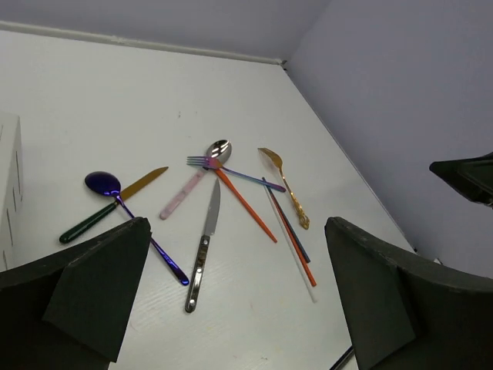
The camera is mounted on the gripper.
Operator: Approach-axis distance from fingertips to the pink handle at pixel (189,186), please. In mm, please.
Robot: Roughly 233 mm.
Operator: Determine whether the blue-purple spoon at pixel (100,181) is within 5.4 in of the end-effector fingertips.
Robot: No.
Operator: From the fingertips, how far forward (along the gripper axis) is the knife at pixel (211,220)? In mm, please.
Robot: Roughly 184 mm.
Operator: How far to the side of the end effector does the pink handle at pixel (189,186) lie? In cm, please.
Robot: 9.1 cm left.
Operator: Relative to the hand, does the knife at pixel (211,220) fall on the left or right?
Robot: Left.
